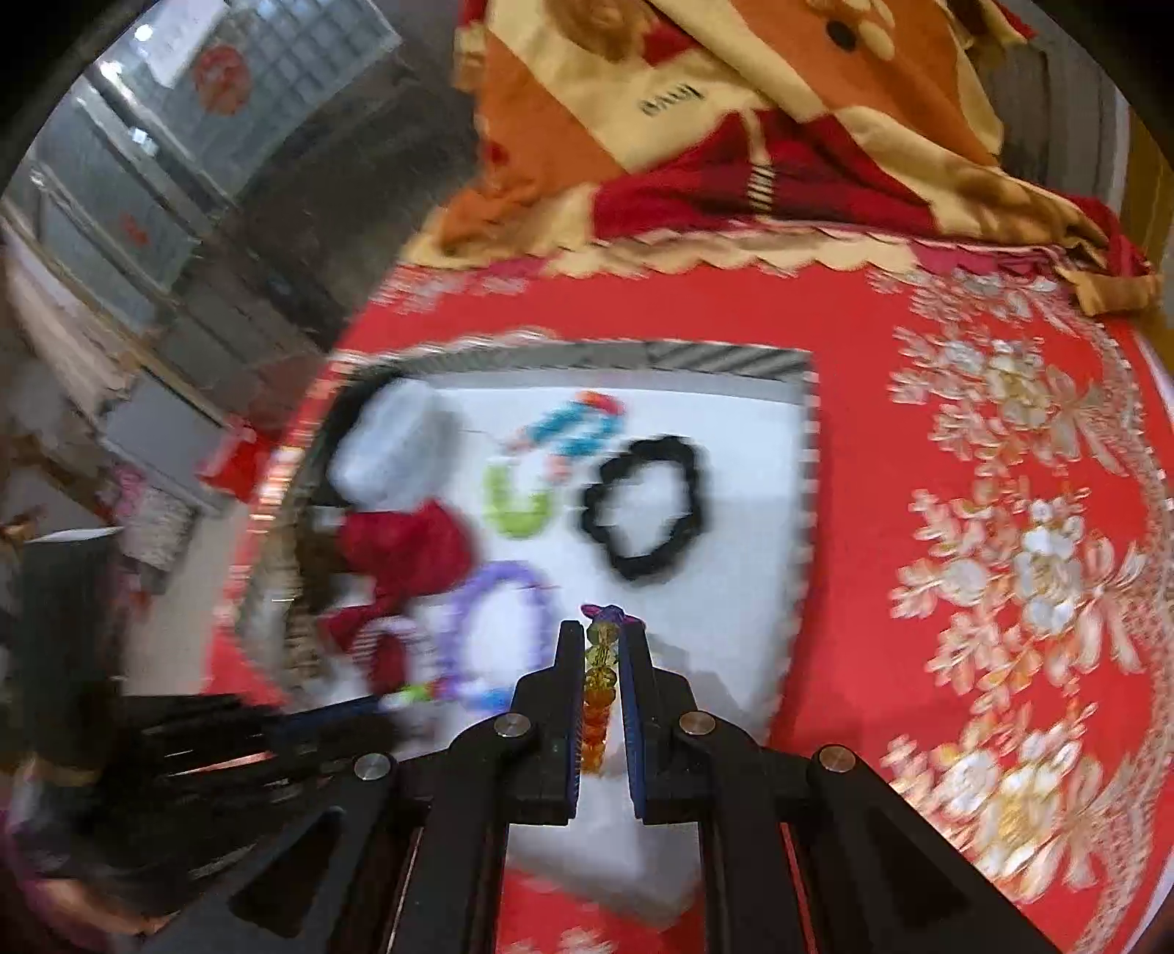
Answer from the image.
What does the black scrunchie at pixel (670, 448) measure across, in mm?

54 millimetres.

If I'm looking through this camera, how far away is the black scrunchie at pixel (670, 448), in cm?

20.0 centimetres.

